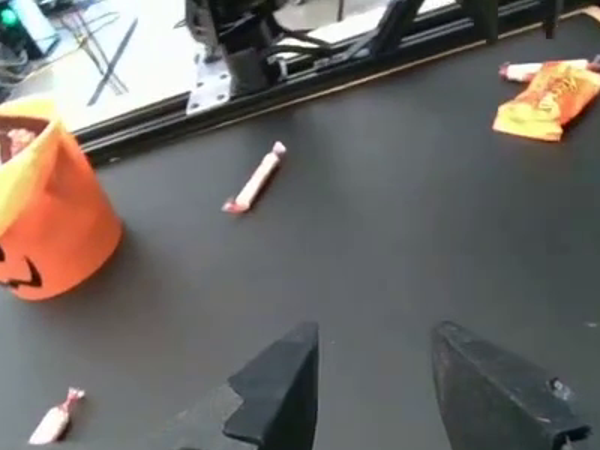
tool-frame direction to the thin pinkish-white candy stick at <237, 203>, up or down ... Down
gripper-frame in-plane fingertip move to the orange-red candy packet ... Right 0.171 m, up 0.057 m
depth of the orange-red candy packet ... 0.381 m
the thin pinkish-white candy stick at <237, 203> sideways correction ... Left 0.092 m
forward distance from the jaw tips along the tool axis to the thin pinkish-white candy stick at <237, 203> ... 0.306 m
